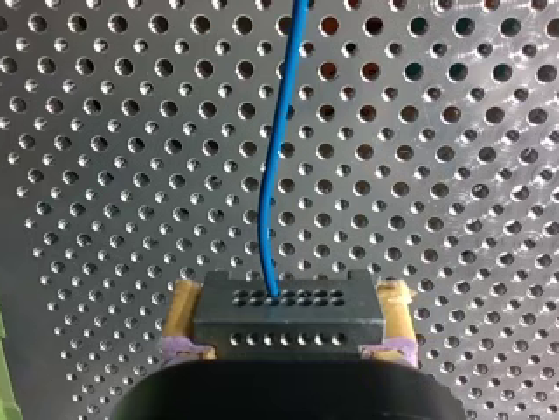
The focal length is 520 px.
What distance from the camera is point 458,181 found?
0.892ft

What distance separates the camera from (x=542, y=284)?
29.4cm

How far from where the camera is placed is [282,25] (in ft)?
0.82

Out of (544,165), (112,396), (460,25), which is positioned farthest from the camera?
(112,396)

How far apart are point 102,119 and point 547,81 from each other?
0.22 meters

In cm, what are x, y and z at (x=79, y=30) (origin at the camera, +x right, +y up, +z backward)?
(-9.6, 8.6, -25.8)

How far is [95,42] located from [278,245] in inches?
5.54

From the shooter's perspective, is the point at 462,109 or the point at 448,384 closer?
the point at 462,109

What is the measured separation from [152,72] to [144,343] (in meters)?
0.18

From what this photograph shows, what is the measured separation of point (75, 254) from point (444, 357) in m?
0.23

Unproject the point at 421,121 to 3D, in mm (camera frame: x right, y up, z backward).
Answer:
(70, 43, -260)

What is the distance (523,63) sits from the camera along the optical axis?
244 mm

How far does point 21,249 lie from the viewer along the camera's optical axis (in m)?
0.32

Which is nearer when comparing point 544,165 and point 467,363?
point 544,165

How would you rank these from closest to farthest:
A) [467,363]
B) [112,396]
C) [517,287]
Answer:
[517,287], [467,363], [112,396]

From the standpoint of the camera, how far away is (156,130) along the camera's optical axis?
0.28m

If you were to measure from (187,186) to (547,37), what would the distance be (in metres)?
0.19

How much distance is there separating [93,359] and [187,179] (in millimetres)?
156

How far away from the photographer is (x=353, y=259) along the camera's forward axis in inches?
11.78

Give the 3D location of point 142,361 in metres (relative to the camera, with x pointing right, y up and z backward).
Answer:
(-0.092, -0.101, -0.351)

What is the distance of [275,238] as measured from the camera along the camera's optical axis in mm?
299

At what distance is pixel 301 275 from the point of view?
0.31 m
